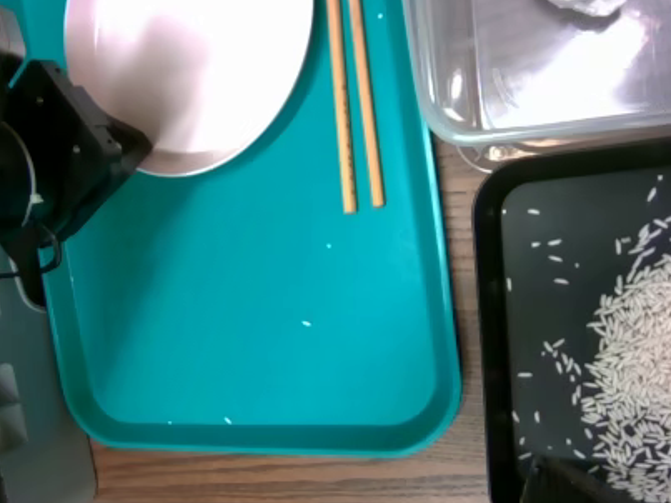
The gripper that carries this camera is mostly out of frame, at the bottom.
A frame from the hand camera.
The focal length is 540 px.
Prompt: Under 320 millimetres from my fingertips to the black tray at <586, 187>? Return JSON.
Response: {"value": true}

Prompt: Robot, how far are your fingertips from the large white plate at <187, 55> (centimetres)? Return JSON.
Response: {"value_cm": 32.2}

